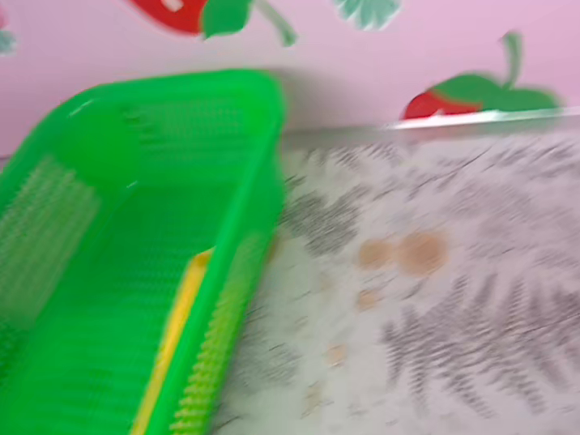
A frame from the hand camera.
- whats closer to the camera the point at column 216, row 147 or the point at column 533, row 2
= point at column 533, row 2
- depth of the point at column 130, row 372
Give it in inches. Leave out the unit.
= 18.0
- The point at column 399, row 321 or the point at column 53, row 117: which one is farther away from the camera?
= point at column 53, row 117
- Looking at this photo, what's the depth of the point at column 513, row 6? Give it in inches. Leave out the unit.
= 15.9
